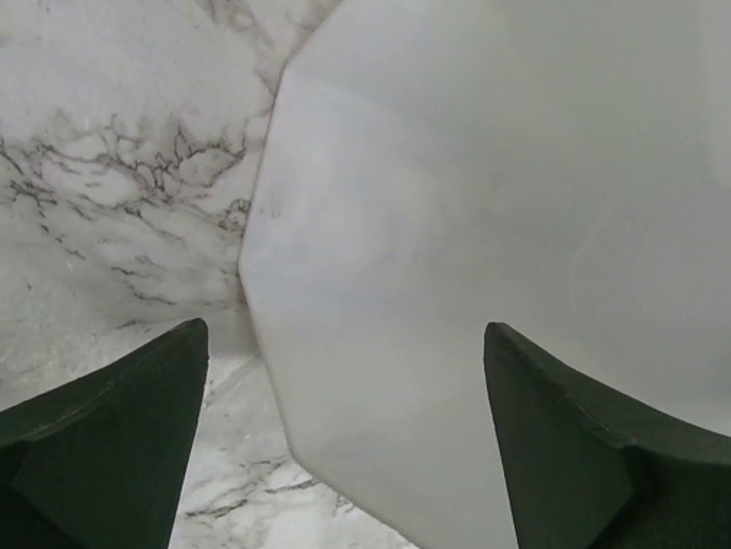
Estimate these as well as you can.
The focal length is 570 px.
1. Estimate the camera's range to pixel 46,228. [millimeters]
193
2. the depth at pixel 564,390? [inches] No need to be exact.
4
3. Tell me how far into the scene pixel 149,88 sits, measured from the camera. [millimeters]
208
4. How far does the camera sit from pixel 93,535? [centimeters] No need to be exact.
9
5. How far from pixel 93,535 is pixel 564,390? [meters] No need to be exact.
0.08
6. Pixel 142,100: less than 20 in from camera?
yes
